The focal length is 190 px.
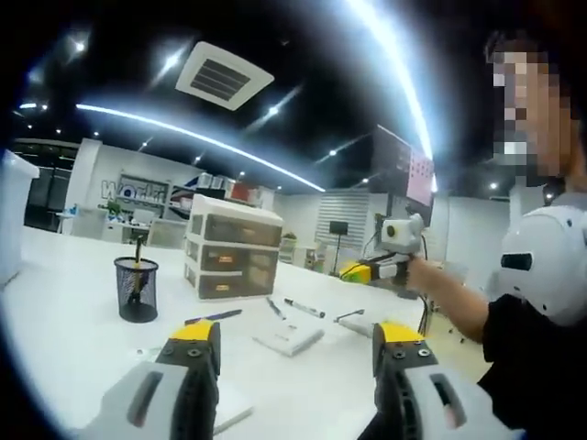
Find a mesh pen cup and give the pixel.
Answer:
[137,289]

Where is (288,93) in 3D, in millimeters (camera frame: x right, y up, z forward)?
(-118, 1921, 2158)

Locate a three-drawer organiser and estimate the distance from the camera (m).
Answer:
[231, 247], 0.438 m

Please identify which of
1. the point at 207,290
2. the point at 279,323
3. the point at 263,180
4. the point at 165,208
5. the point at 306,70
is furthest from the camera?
the point at 263,180

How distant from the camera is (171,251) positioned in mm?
905

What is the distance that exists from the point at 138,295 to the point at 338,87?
2.715 metres

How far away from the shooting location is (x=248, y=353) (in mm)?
245

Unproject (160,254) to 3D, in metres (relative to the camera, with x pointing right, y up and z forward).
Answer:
(-0.665, -0.100, 0.767)

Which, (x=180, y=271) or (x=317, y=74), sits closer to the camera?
(x=180, y=271)

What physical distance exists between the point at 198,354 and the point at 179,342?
0.011 metres

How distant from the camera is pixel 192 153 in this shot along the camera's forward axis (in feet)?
13.635

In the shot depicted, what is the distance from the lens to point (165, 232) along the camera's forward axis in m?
1.722

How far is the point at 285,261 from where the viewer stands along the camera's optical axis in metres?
4.204

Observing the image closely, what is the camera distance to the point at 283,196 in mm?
6839

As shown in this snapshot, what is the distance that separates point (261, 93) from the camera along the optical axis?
84.81 inches

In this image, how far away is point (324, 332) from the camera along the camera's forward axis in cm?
34.7

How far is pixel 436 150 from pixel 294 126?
259.1cm

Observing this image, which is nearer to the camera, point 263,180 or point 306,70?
point 306,70

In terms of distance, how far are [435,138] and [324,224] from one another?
3.985 m

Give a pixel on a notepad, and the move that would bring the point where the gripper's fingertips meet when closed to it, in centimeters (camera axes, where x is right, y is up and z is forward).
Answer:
(288, 337), offset (-1.2, -12.7, 17.3)
